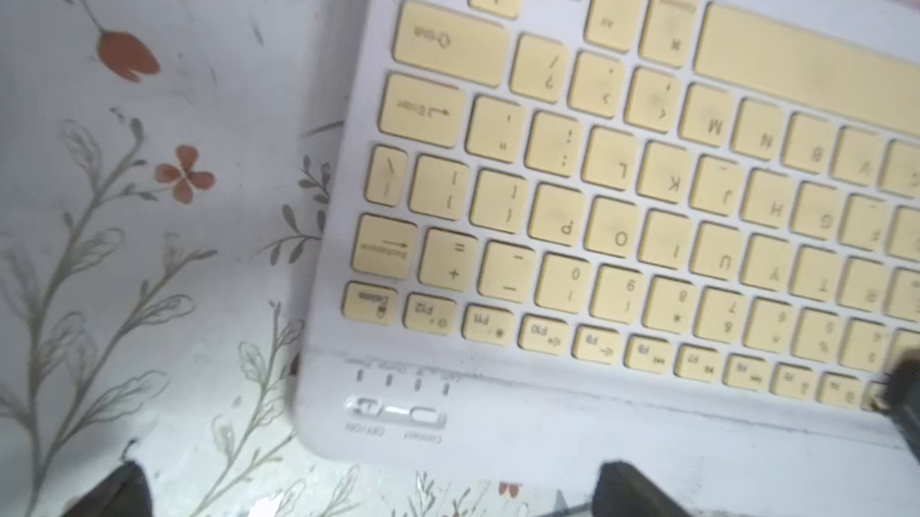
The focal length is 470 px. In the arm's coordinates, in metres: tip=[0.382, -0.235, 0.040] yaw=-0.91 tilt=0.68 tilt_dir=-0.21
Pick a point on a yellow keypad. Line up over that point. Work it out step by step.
Yellow keypad: at (670, 20)
Spot straight below the gripper: (338, 435)
Error right in the picture ~ 0.079 m
Error up in the picture ~ 0.097 m
Picture right, in the arm's axes = (cos(yaw), sin(yaw)) = (cos(-0.91), sin(-0.91)) = (0.614, -0.790)
Picture up, in the arm's axes = (-sin(yaw), cos(yaw)) = (0.790, 0.614)
Move = error right * picture right + error up * picture up = 0.079 * (0.614, -0.790) + 0.097 * (0.790, 0.614) = (0.125, -0.003) m
New position = tip + move = (0.382, -0.235) + (0.125, -0.003) = (0.507, -0.238) m
Length of the move = sqrt(0.125**2 + (-0.003)**2) = 0.125 m
Lined up already (within 0.02 m)? 0.125 >= 0.02, so no
